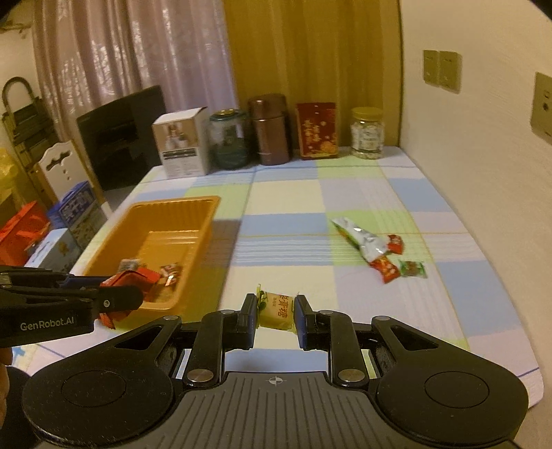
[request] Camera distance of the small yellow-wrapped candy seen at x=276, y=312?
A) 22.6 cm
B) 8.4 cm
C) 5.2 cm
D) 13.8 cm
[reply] D
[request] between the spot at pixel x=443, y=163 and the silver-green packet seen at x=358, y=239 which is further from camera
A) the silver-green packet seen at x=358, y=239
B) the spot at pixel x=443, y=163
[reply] B
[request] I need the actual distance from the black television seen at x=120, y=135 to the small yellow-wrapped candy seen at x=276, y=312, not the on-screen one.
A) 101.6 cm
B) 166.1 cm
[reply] A
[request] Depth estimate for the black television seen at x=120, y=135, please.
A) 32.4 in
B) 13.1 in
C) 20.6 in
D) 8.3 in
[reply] A
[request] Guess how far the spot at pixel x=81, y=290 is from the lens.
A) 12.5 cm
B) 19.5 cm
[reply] A
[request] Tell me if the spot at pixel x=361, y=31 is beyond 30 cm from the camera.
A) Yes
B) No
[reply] A
